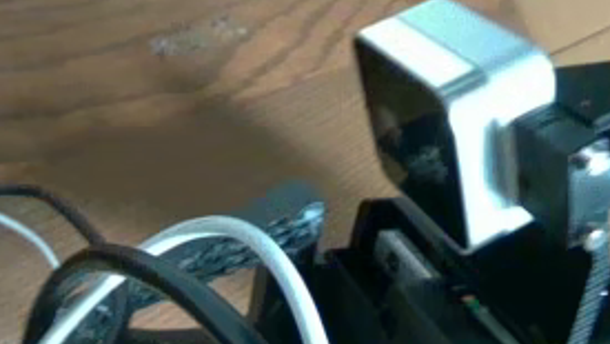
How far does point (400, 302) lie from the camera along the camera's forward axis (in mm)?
170

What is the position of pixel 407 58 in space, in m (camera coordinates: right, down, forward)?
(0.020, -0.022, 0.143)

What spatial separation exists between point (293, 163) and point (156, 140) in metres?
0.107

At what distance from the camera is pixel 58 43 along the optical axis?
0.393m

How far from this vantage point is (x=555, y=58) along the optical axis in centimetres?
84.0

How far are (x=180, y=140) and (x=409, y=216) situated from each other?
0.823 feet

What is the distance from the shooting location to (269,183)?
0.467m

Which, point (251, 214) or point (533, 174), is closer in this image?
point (533, 174)

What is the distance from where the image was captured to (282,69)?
0.514 meters

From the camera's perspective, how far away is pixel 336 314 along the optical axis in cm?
19.3

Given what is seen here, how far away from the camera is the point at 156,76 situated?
1.416 ft

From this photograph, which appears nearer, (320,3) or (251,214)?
(251,214)

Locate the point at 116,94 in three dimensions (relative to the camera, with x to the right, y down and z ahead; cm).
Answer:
(-10.3, -4.2, 40.7)

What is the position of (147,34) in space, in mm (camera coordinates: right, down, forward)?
(-91, -79, 437)

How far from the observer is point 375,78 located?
0.155 metres

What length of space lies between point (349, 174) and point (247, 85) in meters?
0.101

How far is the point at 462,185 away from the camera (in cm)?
13.9

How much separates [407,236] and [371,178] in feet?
1.145

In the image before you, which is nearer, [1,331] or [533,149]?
[533,149]

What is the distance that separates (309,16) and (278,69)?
0.069 meters

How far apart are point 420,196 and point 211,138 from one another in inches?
11.76

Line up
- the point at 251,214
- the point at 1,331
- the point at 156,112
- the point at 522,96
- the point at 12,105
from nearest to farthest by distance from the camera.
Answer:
the point at 522,96 → the point at 251,214 → the point at 1,331 → the point at 12,105 → the point at 156,112

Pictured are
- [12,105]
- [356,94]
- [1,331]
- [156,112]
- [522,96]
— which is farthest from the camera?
[356,94]
